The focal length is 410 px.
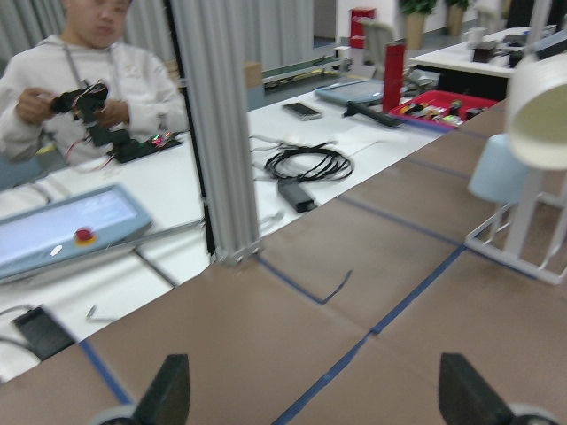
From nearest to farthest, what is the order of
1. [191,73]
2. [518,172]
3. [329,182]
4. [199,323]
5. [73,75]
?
[191,73] < [199,323] < [518,172] < [329,182] < [73,75]

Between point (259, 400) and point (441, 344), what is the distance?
21.7 cm

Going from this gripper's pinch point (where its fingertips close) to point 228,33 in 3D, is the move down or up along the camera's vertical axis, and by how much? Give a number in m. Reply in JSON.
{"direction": "up", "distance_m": 0.251}

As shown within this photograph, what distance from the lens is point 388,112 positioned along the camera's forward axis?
1.344m

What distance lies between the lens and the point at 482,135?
1.011 metres

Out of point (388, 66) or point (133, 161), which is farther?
point (388, 66)

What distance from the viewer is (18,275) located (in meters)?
0.633

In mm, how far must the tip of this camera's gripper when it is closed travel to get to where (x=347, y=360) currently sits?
319

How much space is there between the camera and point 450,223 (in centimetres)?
68.1

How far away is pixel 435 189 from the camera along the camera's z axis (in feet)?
2.566

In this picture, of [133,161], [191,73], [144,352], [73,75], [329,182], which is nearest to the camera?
[191,73]

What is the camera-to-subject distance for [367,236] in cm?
65.2

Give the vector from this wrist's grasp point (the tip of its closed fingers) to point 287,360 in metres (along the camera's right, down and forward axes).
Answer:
(-0.010, 0.106, 0.296)

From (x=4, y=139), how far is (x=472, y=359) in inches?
52.79

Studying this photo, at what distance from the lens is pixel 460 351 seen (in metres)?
0.463

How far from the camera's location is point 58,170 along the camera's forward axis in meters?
1.056

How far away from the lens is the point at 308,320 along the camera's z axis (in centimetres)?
50.7

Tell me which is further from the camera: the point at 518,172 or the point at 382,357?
the point at 518,172

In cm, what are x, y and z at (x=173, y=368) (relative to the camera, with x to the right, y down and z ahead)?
(-3.6, 4.9, 13.1)

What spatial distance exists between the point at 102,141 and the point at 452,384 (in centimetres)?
107.9

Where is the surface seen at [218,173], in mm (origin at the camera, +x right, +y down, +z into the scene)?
(-81, -49, 496)

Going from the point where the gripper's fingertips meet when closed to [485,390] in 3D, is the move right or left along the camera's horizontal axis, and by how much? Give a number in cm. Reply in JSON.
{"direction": "right", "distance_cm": 4.5}

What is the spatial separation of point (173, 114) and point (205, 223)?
964 millimetres

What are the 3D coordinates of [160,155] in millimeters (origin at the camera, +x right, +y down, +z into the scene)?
(-341, -161, 1124)

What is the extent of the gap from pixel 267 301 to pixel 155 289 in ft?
0.738

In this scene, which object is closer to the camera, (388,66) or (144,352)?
(144,352)

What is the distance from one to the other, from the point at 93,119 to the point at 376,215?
76.6cm
